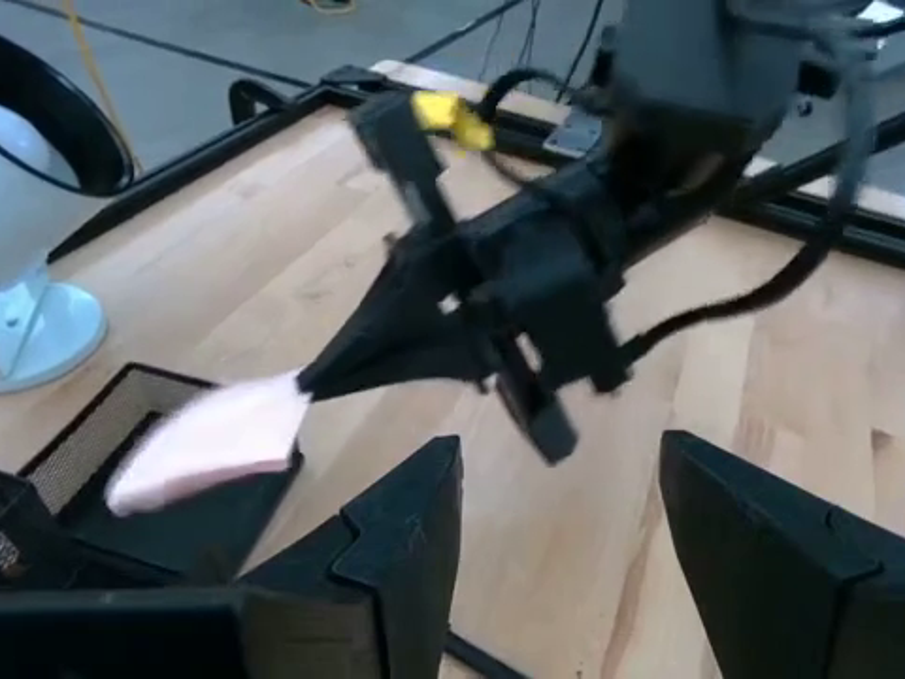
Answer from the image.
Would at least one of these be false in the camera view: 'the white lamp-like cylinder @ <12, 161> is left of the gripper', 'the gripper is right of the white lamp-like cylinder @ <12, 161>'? no
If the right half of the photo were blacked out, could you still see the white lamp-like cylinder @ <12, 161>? yes
